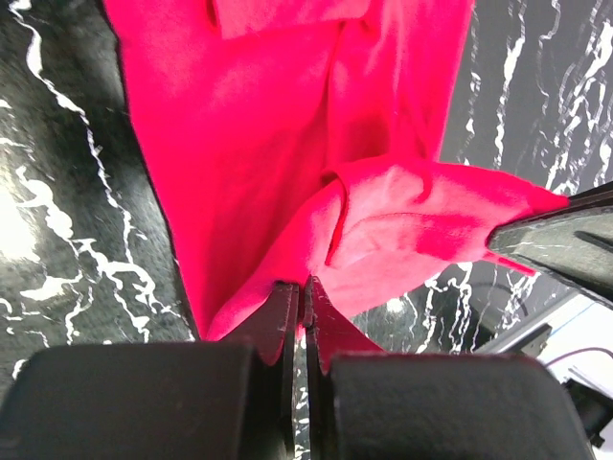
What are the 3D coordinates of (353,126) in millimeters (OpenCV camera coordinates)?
(26, -59, 208)

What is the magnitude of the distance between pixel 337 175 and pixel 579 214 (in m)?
0.107

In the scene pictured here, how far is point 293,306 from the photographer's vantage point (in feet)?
0.350

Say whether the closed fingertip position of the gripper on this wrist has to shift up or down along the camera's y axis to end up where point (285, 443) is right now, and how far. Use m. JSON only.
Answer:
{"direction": "down", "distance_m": 0.021}

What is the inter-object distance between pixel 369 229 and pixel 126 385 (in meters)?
0.154

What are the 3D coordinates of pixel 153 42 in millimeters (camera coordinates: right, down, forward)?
(-58, -72, 140)

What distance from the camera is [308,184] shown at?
209mm

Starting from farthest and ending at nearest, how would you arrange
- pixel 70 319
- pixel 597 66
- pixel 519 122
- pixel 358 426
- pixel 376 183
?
pixel 597 66
pixel 519 122
pixel 70 319
pixel 376 183
pixel 358 426

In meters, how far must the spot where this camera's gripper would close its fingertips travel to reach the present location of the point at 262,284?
0.019

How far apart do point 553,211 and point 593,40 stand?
0.775ft

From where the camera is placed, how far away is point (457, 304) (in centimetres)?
39.6

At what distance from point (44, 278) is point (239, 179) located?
3.98 inches

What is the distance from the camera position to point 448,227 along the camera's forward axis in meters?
0.182

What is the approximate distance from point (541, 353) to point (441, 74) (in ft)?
1.893

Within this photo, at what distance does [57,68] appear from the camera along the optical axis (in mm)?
139

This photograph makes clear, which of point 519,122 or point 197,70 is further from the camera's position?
point 519,122

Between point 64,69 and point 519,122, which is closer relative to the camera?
point 64,69

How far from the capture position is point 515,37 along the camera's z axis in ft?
0.845

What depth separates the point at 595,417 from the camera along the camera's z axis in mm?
443

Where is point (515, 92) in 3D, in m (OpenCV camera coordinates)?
(0.160, -0.109, 0.285)

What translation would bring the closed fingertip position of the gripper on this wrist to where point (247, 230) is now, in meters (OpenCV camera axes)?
(-0.031, -0.021, 0.056)

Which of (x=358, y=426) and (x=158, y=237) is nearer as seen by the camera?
(x=358, y=426)

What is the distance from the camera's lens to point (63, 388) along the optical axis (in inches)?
1.21

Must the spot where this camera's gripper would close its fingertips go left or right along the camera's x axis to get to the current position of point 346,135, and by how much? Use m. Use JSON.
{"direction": "right", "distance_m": 0.023}

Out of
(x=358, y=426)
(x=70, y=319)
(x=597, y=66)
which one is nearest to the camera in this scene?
(x=358, y=426)

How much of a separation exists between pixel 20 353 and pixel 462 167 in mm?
230

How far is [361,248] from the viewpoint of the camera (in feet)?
0.596
